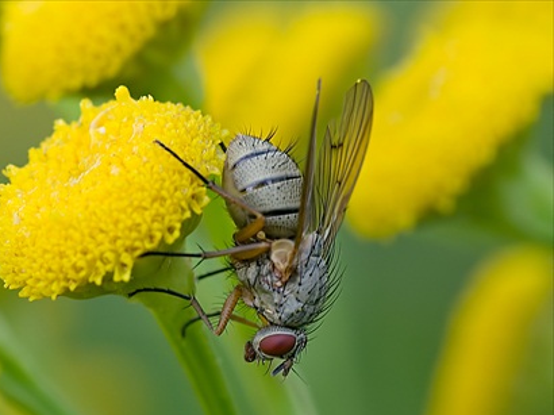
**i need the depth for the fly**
7.9 cm

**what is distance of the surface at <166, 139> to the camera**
7.5 cm

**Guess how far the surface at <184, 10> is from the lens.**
8.3 cm

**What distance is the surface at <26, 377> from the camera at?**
8.6 cm

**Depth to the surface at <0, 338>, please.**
8.8 cm

